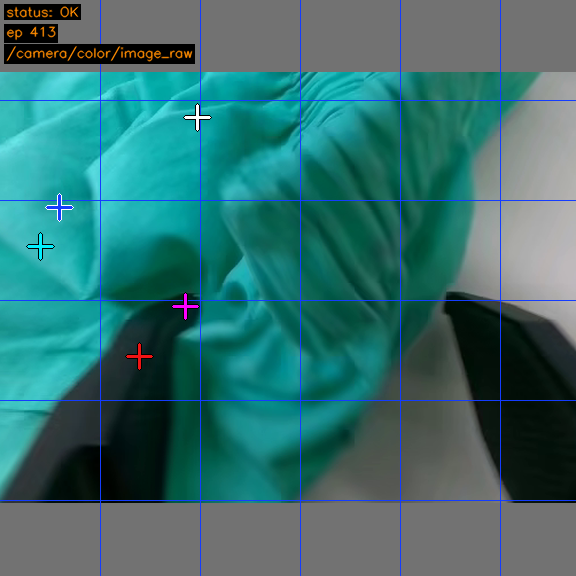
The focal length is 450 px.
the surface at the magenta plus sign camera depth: 82 millimetres
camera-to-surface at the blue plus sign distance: 99 millimetres
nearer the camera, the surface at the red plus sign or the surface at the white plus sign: the surface at the red plus sign
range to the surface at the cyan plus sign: 97 millimetres
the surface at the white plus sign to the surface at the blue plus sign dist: 38 millimetres
